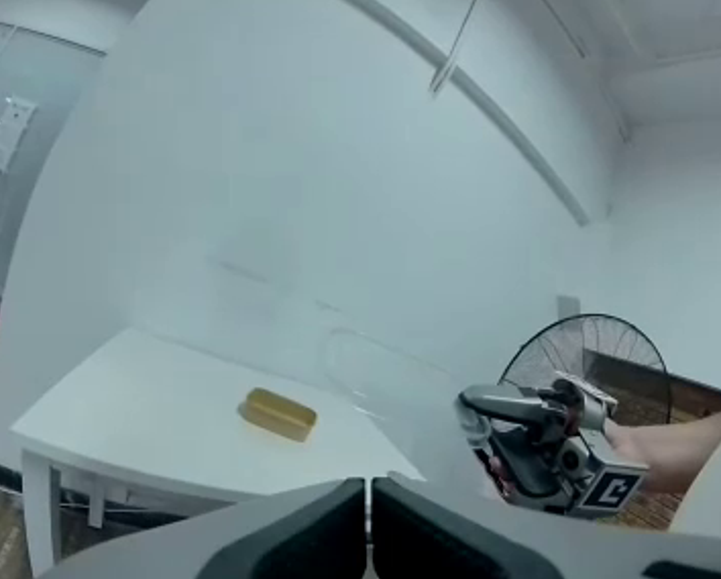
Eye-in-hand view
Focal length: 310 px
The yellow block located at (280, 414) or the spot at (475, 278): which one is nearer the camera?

the yellow block located at (280, 414)

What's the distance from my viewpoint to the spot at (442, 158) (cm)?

The spot at (442, 158) sits about 114.5 cm away.

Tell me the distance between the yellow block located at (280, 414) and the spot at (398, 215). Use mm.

Estimated: 787 mm.

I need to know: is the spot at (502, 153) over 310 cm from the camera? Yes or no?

no

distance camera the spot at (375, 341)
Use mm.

Maybe 1116 mm.

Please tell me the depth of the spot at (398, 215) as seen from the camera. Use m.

I'd say 1.099 m.

